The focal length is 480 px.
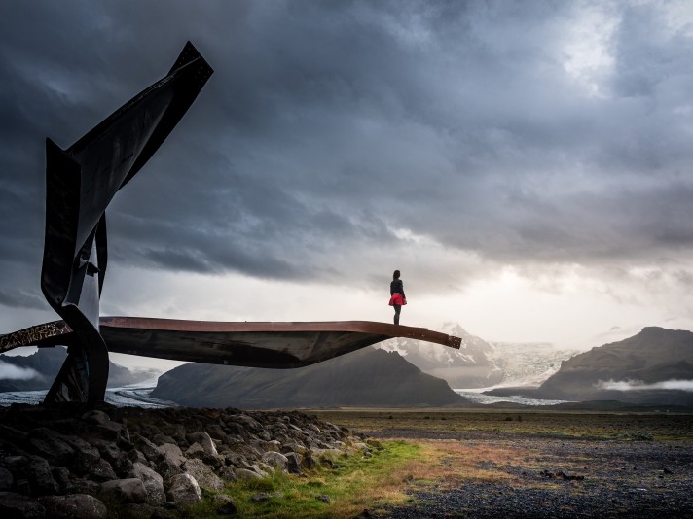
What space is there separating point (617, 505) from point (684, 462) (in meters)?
13.8

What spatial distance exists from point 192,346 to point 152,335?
5.58ft

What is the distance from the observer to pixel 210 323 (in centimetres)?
1746

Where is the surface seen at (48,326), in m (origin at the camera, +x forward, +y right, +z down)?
(12.43, -7.97, 1.79)

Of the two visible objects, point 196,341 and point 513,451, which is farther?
point 513,451

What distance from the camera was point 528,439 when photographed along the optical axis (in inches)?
1420

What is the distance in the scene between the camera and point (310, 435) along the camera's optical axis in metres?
20.6

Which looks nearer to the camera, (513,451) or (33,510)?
(33,510)

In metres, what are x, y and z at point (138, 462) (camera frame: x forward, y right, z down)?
(10.69, -4.75, 4.64)

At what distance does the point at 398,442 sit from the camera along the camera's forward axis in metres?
30.0

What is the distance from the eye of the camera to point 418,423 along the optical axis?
6629cm

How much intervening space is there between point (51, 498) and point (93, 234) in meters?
6.56

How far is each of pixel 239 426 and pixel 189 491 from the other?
6897 mm

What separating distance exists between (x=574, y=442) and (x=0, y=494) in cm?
3532

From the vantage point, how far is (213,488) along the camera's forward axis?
11093mm

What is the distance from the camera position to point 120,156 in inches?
375

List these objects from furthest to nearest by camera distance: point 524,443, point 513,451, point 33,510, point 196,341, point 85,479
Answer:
point 524,443, point 513,451, point 196,341, point 85,479, point 33,510

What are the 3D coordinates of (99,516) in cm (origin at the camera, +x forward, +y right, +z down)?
(807, -427, 445)

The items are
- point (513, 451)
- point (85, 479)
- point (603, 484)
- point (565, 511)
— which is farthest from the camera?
point (513, 451)

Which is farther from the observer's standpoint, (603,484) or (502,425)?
(502,425)

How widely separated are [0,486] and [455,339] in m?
14.4

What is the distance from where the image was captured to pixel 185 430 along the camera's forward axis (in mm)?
14896

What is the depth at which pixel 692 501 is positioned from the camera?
1218 cm
